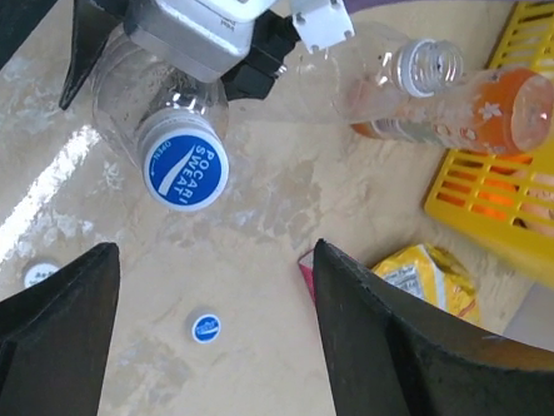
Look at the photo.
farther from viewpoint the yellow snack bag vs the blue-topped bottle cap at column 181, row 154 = The yellow snack bag
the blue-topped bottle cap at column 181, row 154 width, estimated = 30 mm
